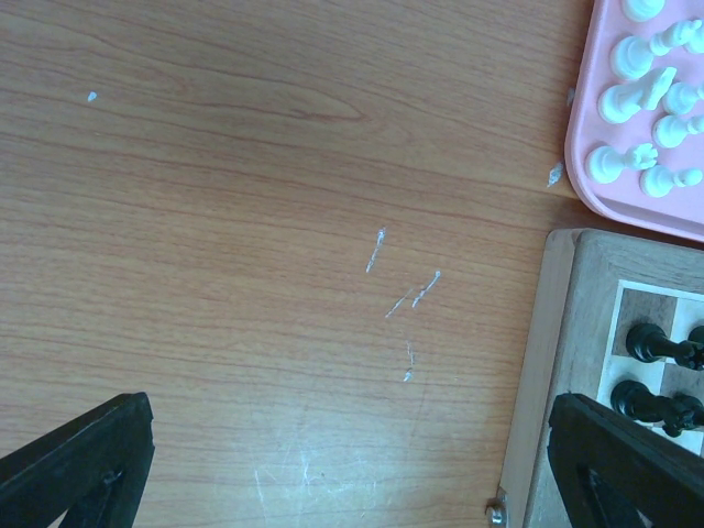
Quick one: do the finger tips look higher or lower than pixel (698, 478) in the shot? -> The finger tips are higher in the shot.
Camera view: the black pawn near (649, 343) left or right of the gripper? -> Confirmed: right.
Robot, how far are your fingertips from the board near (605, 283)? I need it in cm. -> About 14.9 centimetres from the board near (605, 283).
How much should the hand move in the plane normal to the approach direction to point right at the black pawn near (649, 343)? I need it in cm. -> It's 13.0 centimetres to the right and 3.7 centimetres down in the gripper's frame.
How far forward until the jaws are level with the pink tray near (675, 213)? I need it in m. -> Approximately 0.139 metres.
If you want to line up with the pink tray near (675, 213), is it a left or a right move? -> Pretty sure it's right.
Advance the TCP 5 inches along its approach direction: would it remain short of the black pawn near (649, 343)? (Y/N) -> N
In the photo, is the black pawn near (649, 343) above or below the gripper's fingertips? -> In the photo, the black pawn near (649, 343) is above the gripper's fingertips.
